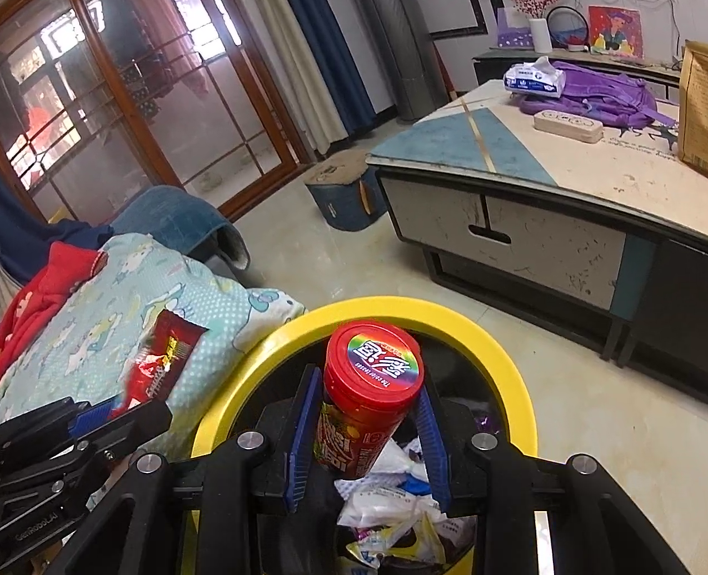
Could you estimate how far the bin at column 509, row 372 is from the camera?
0.7 feet or so.
Could you estimate how far the red candy canister at column 364, row 394 is from the camera?
0.3 feet or so.
Could you estimate how far pixel column 286, row 94 is from the camera?
6.0 feet or so.
